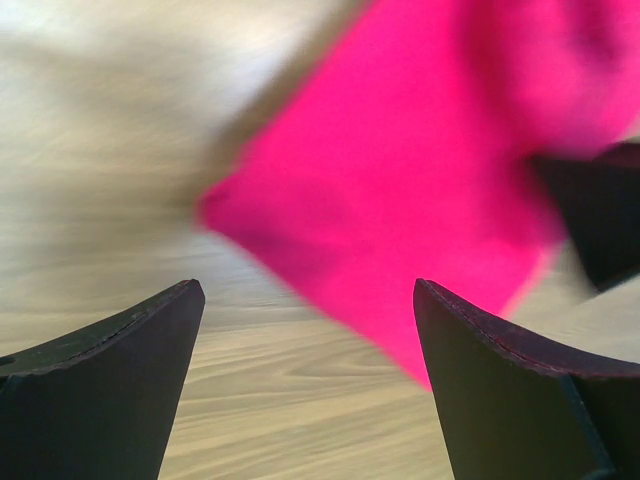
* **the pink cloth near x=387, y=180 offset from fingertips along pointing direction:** 7.7 centimeters.
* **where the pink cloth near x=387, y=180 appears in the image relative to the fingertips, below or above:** Above.
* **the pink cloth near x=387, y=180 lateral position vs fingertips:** Right: 4.1 centimeters.
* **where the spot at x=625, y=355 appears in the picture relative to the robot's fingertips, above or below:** Below.
